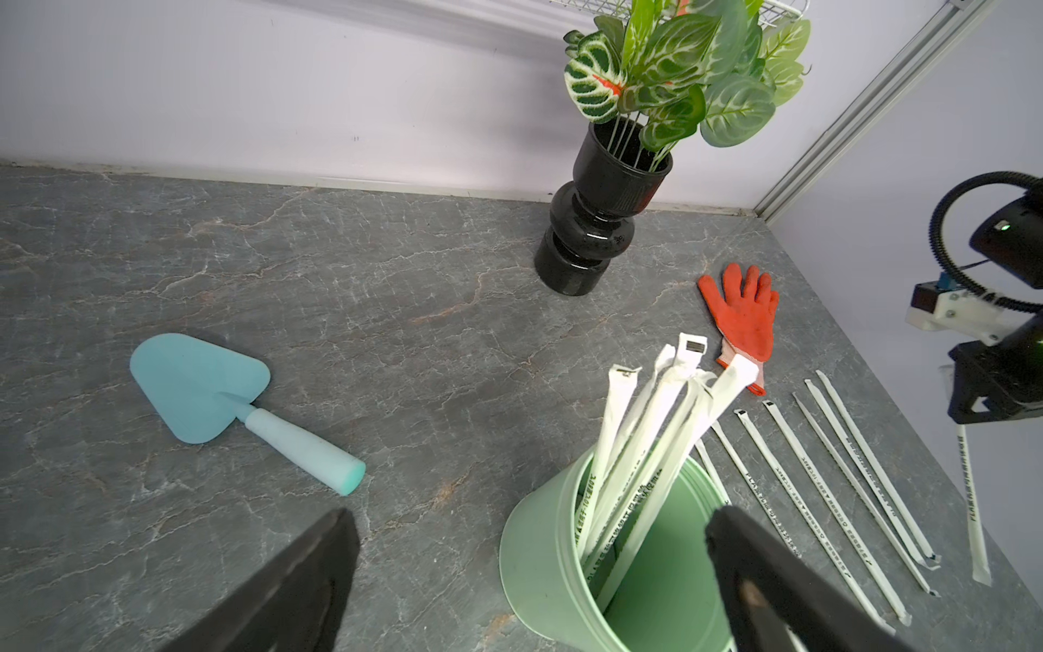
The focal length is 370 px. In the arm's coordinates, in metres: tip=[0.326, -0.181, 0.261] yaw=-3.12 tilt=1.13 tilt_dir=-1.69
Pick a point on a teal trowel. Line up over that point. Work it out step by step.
Teal trowel: at (201, 383)
Spot straight below the gripper: (433, 586)
Gap right in the image ≈ -0.207 m
Gap up in the image ≈ 0.127 m
Image right, in the arm's axes = (cos(yaw), sin(yaw)) = (cos(-3.12), sin(-3.12)) = (-1.000, -0.022)
Image up, in the arm's axes = (-sin(yaw), cos(yaw)) = (0.022, -1.000)
Move = gap right · image right + gap up · image up = -0.207 · (-1.000, -0.022) + 0.127 · (0.022, -1.000) = (0.210, -0.122) m
Goal = tip + move = (0.326, -0.181) + (0.210, -0.122) = (0.536, -0.303) m
Distance to move = √(0.210² + (-0.122)²) = 0.243 m
Lined up to begin with (within 0.02 m)? 0.243 ≥ 0.02, so no
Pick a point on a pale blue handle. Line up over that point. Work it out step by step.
Pale blue handle: at (306, 449)
Spot straight below the gripper: (433, 586)
Gap right in the image ≈ -0.111 m
Gap up in the image ≈ 0.079 m
Image right, in the arm's axes = (cos(yaw), sin(yaw)) = (cos(-3.12), sin(-3.12)) = (-1.000, -0.022)
Image up, in the arm's axes = (-sin(yaw), cos(yaw)) = (0.022, -1.000)
Move = gap right · image right + gap up · image up = -0.111 · (-1.000, -0.022) + 0.079 · (0.022, -1.000) = (0.113, -0.077) m
Goal = tip + move = (0.326, -0.181) + (0.113, -0.077) = (0.439, -0.258) m
Distance to move = √(0.113² + (-0.077)²) = 0.137 m
Lined up to begin with (within 0.02 m)? 0.137 ≥ 0.02, so no
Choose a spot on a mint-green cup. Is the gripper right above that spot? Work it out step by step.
Mint-green cup: at (664, 614)
Spot straight below the gripper: (433, 586)
Gap right in the image ≈ 0.134 m
Gap up in the image ≈ -0.017 m
Image right, in the arm's axes = (cos(yaw), sin(yaw)) = (cos(-3.12), sin(-3.12)) = (-1.000, -0.022)
Image up, in the arm's axes = (-sin(yaw), cos(yaw)) = (0.022, -1.000)
Move = gap right · image right + gap up · image up = 0.134 · (-1.000, -0.022) + (-0.017) · (0.022, -1.000) = (-0.134, 0.014) m
Goal = tip + move = (0.326, -0.181) + (-0.134, 0.014) = (0.192, -0.167) m
Distance to move = √((-0.134)² + 0.014²) = 0.135 m
Lined up (within 0.02 m)? 0.135 ≥ 0.02, so no
